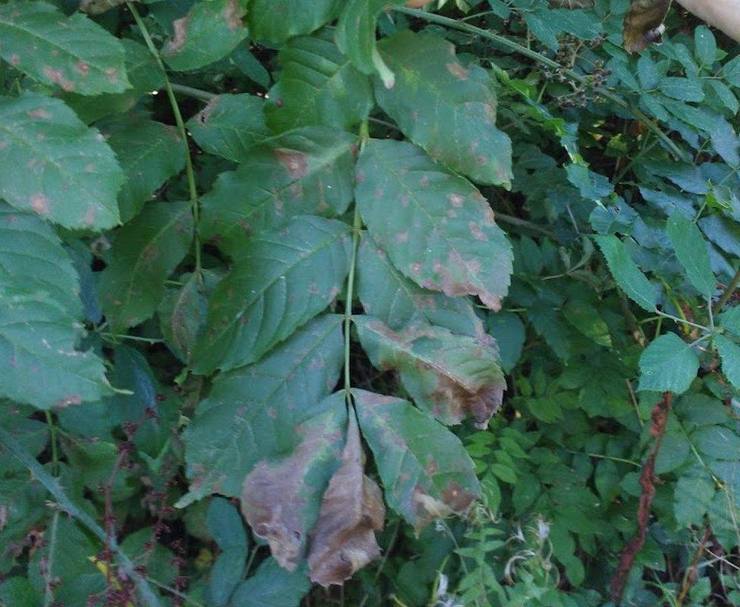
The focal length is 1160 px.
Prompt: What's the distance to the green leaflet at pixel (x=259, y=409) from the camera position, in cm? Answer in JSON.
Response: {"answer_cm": 49}

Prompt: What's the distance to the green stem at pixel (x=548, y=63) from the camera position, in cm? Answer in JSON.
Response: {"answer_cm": 62}

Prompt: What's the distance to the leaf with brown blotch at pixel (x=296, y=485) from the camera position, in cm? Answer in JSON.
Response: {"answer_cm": 47}

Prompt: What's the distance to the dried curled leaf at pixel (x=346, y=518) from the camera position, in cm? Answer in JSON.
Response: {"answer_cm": 47}

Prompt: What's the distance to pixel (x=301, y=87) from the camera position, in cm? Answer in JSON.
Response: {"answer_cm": 52}

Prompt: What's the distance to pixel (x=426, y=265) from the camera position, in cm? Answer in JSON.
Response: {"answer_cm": 50}

